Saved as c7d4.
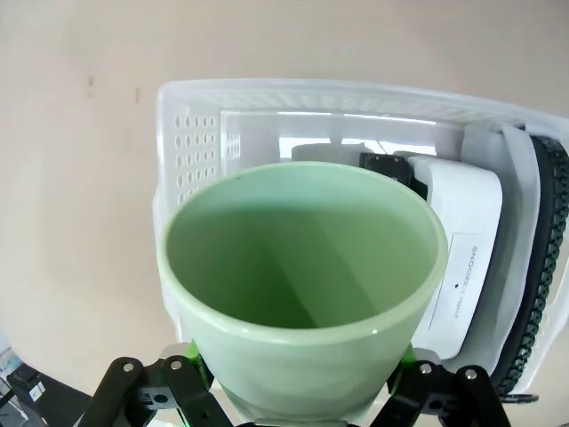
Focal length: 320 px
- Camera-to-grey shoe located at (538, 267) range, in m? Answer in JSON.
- {"value_m": 0.141}
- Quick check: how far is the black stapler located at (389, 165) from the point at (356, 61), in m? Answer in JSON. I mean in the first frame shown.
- {"value_m": 0.082}
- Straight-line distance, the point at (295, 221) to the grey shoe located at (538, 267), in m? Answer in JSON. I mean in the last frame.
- {"value_m": 0.144}
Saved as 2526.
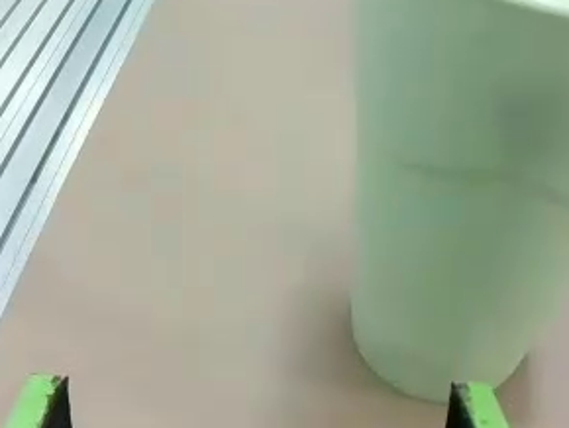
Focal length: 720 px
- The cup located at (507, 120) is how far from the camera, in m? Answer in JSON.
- {"value_m": 0.133}
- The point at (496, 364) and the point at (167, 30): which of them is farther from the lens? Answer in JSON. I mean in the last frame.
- {"value": "point at (167, 30)"}
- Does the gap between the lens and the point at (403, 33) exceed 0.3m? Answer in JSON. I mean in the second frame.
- {"value": false}
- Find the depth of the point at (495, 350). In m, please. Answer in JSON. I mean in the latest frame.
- {"value_m": 0.204}
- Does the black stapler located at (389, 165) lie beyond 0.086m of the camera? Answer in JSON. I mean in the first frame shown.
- {"value": true}
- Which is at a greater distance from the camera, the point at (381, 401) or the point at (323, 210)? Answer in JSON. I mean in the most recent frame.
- {"value": "point at (323, 210)"}
